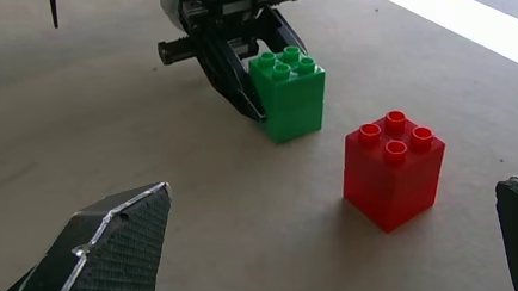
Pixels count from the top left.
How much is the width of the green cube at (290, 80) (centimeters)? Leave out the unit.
3.4

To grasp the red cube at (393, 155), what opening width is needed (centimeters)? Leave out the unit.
5.0

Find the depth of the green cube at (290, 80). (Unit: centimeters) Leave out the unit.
23.7

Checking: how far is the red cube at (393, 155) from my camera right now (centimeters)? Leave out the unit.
18.6

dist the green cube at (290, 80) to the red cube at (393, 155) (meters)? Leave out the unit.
0.075

